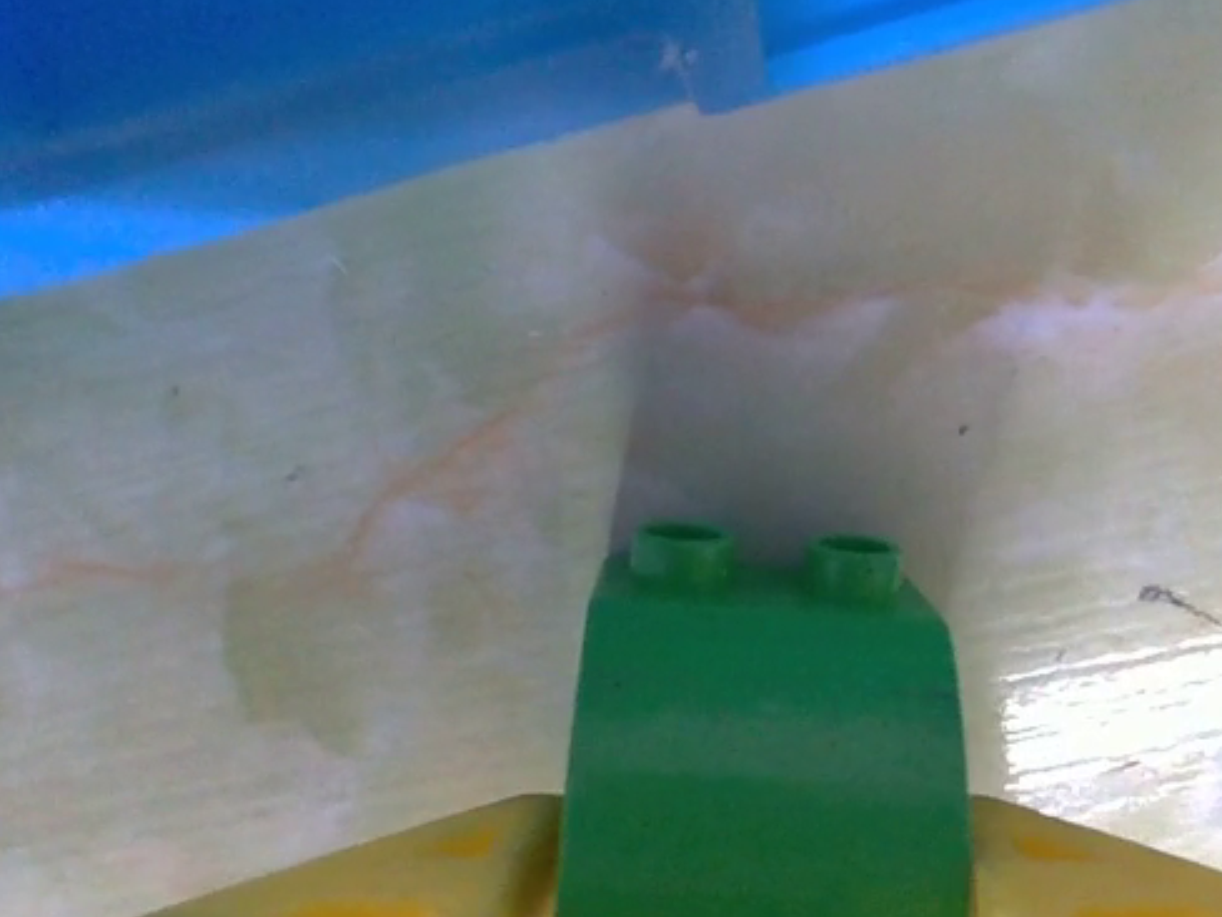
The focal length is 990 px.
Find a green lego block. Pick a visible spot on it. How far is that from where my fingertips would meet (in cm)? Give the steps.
Where the fingertips would meet: at (750, 783), depth ≈ 9.5 cm
Green lego block: at (770, 845), depth ≈ 7.8 cm
Forward = object depth - fingertip depth = 7.8 - 9.5 = -1.7 cm
Right of the fingertips ≈ 0.1 cm
Down from the fingertips ≈ -0.1 cm
Straight-line distance = sqrt(forward^2 + right^2 + down^2) = sqrt((-1.7)^2 + 0.1^2 + (-0.1)^2) = 1.7 cm
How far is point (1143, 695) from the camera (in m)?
0.105
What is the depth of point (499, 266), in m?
0.094
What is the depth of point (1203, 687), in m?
0.105
